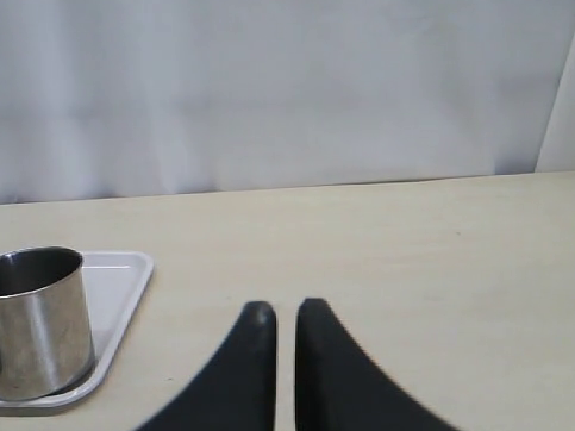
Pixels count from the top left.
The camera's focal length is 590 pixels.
Relative to the camera, the tray near column 118, row 286 sits at a depth of 53 cm.
Relative to the camera, the surface at column 200, row 158 sits at a depth of 70 cm.
Relative to the camera, the surface at column 420, row 124 sits at a depth of 70 cm.
Relative to the camera, the surface at column 152, row 130 sits at a depth of 68 cm.
Relative to the camera, the surface at column 391, row 145 sits at a depth of 71 cm.
Relative to the camera, the surface at column 223, row 356 sits at a depth of 9 cm.
The surface at column 312, row 208 sits 67 cm from the camera.
Looking through the camera, the surface at column 251, row 87 is about 66 cm away.
